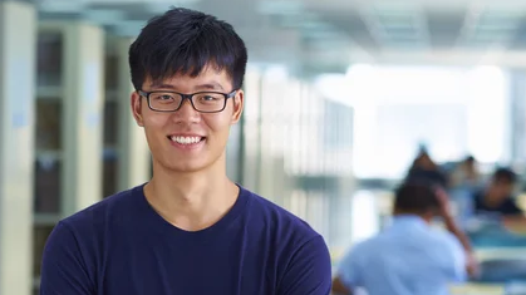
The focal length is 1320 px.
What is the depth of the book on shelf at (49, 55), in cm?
749.6
